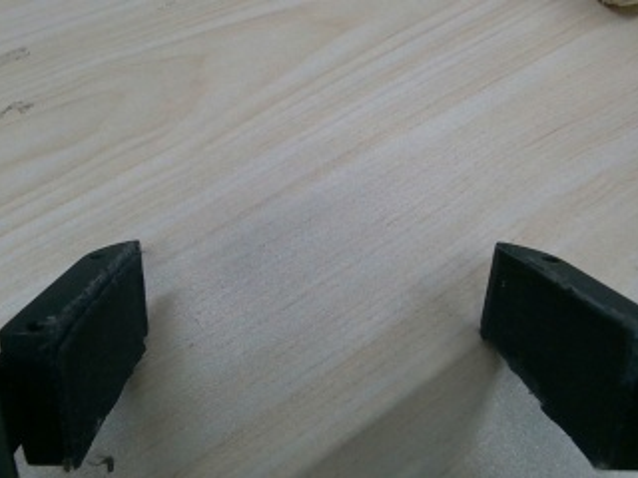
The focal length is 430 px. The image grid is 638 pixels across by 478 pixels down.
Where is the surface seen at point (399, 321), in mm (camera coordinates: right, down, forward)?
(25, 26, 140)

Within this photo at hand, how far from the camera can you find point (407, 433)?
4.97 inches

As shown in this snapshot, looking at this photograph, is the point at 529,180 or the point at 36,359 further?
the point at 529,180

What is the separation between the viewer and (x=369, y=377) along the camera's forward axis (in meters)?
0.132

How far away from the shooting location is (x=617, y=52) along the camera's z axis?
20.2 centimetres

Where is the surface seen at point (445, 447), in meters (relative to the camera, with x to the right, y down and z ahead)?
(0.031, 0.052, 0.111)

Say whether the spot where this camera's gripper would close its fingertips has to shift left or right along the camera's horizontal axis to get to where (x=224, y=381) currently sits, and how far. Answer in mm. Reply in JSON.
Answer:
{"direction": "left", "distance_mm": 27}

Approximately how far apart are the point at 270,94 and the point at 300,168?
1.49 inches

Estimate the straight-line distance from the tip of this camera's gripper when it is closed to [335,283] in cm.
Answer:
3.2

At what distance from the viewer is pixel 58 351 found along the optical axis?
6.4 cm

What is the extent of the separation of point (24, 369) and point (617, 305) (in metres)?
0.099

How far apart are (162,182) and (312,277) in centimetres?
6.5

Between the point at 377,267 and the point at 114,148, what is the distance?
0.107 meters

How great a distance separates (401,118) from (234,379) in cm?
11.7

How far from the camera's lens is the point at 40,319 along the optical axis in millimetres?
65

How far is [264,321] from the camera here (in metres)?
0.135

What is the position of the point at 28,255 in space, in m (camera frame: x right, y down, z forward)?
(-0.092, 0.005, 0.128)

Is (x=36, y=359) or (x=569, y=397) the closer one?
(x=36, y=359)

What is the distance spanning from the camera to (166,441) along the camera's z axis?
0.369 ft

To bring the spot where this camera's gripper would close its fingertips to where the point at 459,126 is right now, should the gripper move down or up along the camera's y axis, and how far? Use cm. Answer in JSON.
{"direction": "up", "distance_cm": 5.1}

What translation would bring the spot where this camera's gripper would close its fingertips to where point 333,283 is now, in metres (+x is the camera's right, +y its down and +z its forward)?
(0.005, 0.008, 0.030)

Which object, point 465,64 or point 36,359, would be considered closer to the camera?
point 36,359

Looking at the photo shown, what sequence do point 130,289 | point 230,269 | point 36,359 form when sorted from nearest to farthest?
point 36,359 < point 130,289 < point 230,269

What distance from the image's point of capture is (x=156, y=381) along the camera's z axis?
0.104 m

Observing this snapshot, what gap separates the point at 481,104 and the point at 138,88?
14.0 centimetres

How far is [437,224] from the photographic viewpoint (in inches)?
6.13

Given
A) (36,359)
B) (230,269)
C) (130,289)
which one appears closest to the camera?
(36,359)
